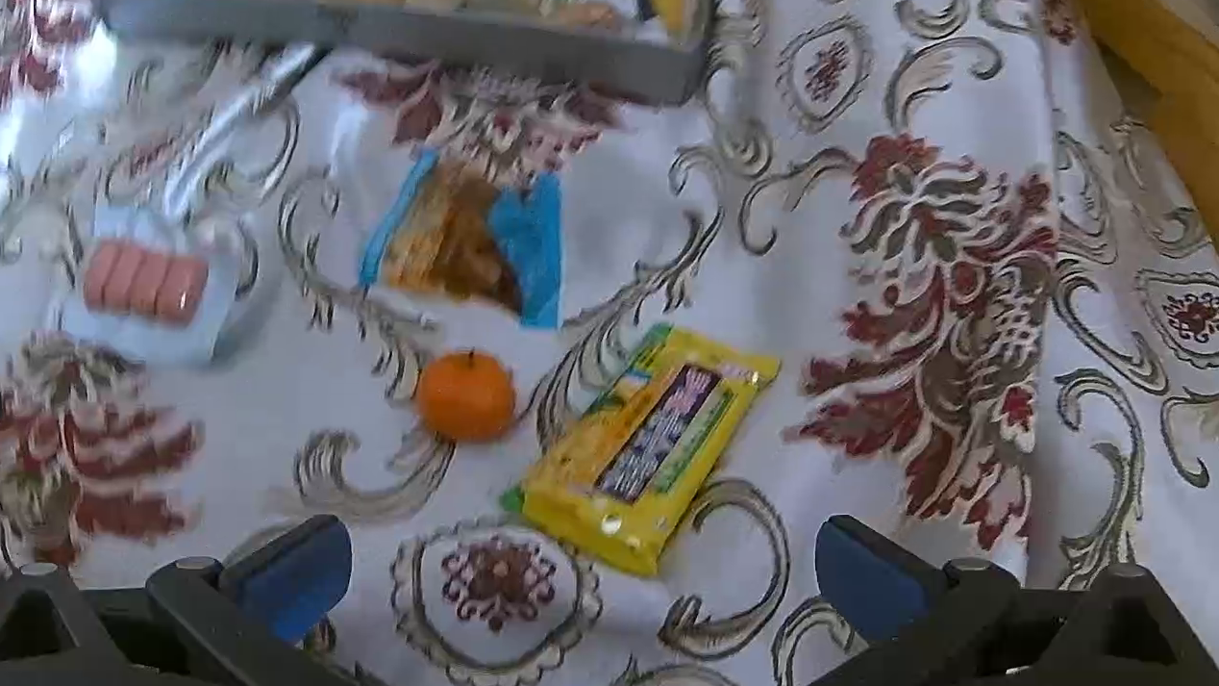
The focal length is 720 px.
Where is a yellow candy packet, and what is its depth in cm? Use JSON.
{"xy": [614, 486], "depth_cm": 23.9}
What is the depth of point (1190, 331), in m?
0.234
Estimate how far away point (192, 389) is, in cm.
27.2
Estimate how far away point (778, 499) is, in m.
0.226
